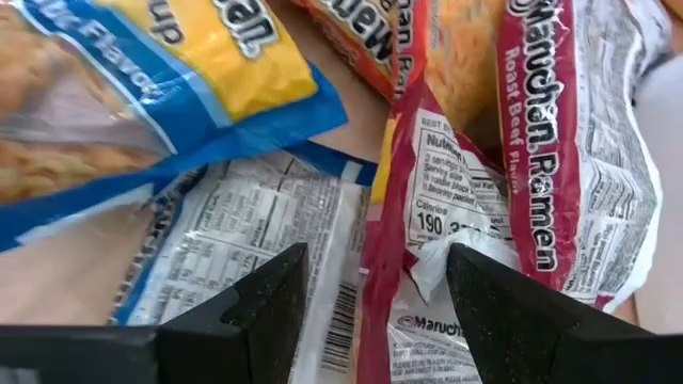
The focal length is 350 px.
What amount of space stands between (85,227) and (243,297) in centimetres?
10.3

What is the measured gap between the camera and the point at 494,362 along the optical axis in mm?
78

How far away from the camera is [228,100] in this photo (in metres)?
0.11

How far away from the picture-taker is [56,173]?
0.318 feet

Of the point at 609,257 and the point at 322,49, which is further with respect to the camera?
the point at 322,49

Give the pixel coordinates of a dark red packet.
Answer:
(534, 160)

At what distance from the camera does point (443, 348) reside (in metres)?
0.10

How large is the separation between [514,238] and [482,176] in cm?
2.3

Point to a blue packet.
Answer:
(245, 245)

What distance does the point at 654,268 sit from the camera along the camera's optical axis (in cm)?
21.2

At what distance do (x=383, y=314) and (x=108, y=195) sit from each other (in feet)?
0.30

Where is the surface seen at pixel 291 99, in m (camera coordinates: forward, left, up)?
(0.120, 0.018, 0.033)

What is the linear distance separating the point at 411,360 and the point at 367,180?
7.4 cm

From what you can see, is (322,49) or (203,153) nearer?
(203,153)

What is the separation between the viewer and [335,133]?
174mm

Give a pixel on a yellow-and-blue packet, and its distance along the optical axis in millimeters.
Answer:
(160, 85), 106 millimeters

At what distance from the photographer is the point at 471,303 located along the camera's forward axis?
89 mm

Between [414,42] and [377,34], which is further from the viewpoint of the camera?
[377,34]

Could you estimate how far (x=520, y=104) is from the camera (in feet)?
0.39

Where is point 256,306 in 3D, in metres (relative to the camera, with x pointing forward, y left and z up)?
(0.065, 0.017, -0.021)
